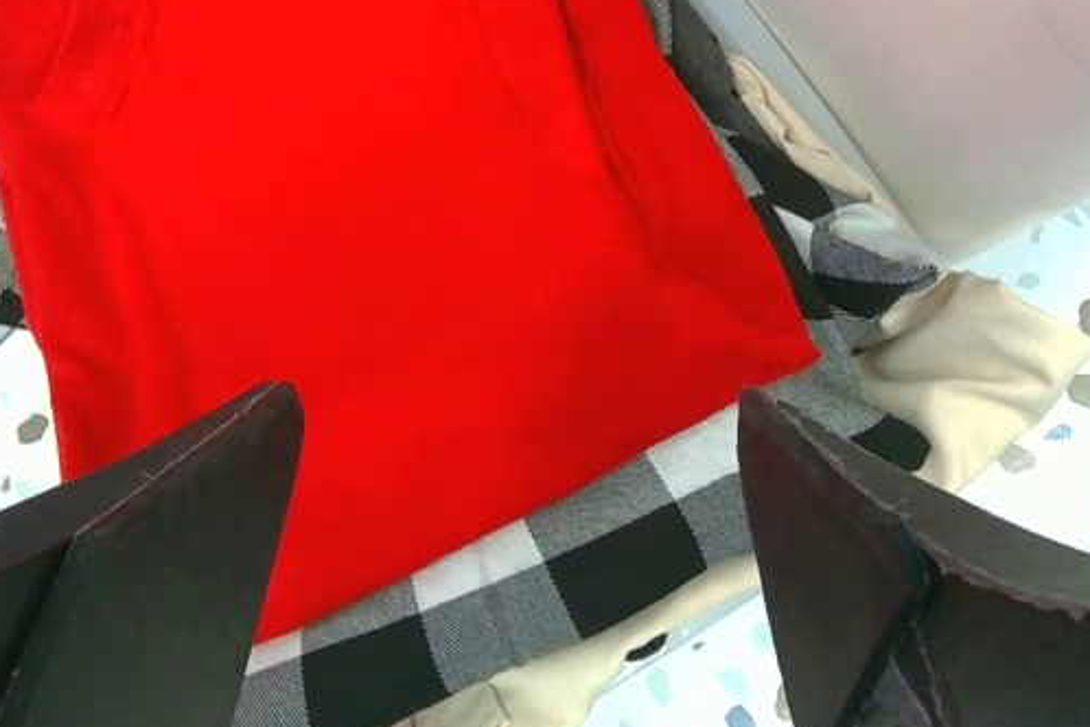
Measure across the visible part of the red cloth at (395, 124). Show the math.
True size: about 23.4 cm
Edges: (26, 309), (637, 4)
Apparent size = sqrt((637 - 26)^2 + (309 - 4)^2) = 683 px
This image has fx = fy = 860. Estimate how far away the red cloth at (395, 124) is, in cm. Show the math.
Distance = focal length * true size / apparent size = 860 * 23.4 / 683 = 29.5 cm
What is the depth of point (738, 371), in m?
0.221
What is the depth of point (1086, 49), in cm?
14.8
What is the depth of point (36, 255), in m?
0.300
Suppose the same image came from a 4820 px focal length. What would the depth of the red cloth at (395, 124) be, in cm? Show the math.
Distance = focal length * true size / apparent size = 4820 * 23.4 / 683 = 165.1 cm
